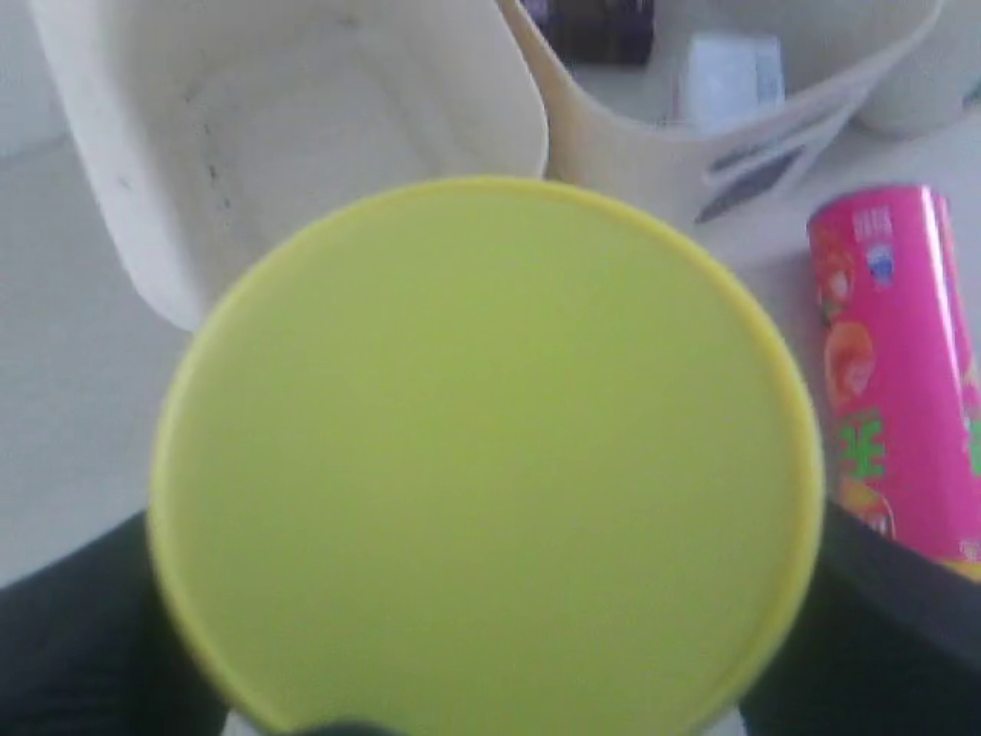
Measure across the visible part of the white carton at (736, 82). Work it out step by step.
Real size ≈ 5.1 cm
Edge pixels: (681, 82), (784, 82)
Apparent size = 784 - 681 = 103 px
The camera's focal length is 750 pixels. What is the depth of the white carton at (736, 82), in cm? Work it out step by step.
Distance = focal length * real size / apparent size = 750 * 5.1 / 103 = 37.1 cm
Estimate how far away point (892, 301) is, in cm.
37.4
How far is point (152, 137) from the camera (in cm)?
42.9
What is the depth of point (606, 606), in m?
0.070
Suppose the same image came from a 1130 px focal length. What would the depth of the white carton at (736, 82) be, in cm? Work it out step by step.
Distance = focal length * real size / apparent size = 1130 * 5.1 / 103 = 56.0 cm
